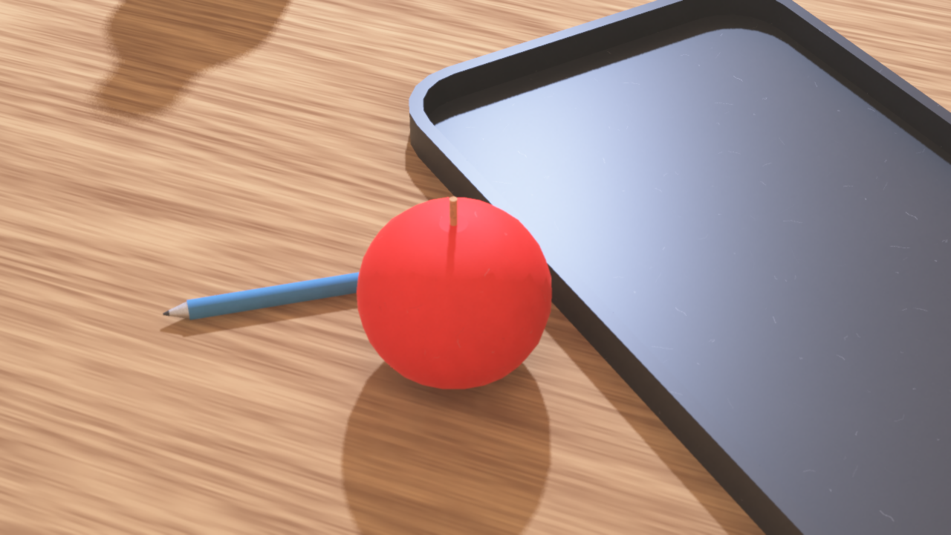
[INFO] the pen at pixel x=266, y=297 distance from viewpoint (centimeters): 55.4
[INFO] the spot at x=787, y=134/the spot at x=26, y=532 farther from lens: spot at x=787, y=134
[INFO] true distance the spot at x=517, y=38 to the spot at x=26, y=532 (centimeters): 32.7
